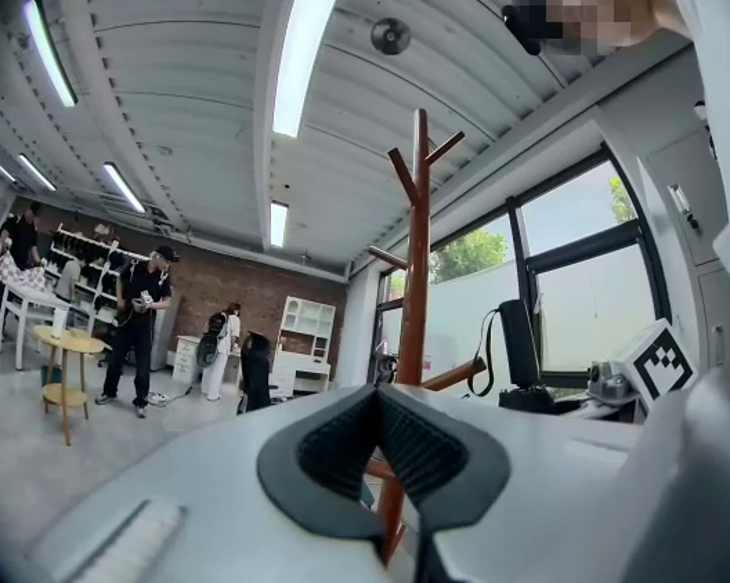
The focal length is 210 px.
**For this image, determine the depth of pixel x=201, y=275. Report lengths in feet. Leave out the unit.**
12.5

**i need the depth for the rack located at x=418, y=281
Report lengths in feet. Leave out the unit.**
0.9

**Compute the norm of the vector from pixel x=550, y=250 to the rack located at x=418, y=281. Report lengths in feet. Leave out the unit.**
5.6

**How much distance separates the camera from pixel x=230, y=381? Report lengths in feet. Leave out the unit.**
11.9

**Verify: pixel x=249, y=379 has smaller depth from the camera than pixel x=550, y=250. (Y/N)**
N.

**What is the true 3D distance from pixel x=237, y=267 to pixel x=201, y=275? Report lengths in feet. Leave out the unit.**
2.6

**distance camera pixel x=237, y=267
Report lengths in feet. Leave out the unit.**
13.5

**Tell me: pixel x=468, y=130 or pixel x=350, y=165, which is nearer the camera?**
pixel x=468, y=130

